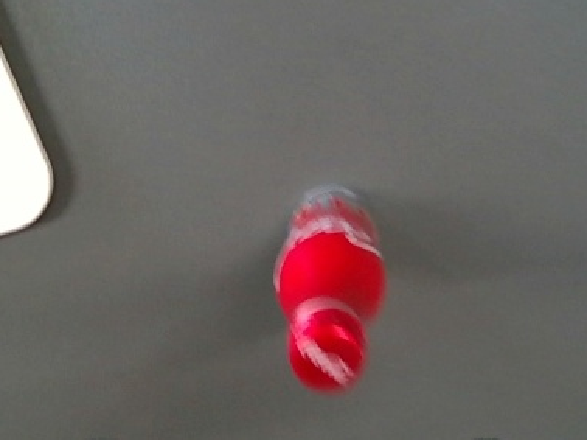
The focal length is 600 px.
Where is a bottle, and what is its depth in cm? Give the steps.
Position in the image: (328, 268)
Endpoints: (279, 298), (384, 278)
Size in the image = √((384 − 279)² + (298 − 278)²) = 107 px
Real size ≈ 4.8 cm
Depth = focal length × real size ÷ size in the image = 600 × 4.8 ÷ 107 = 26.9 cm
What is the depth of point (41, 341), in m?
0.396
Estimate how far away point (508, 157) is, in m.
0.361
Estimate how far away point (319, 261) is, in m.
0.258
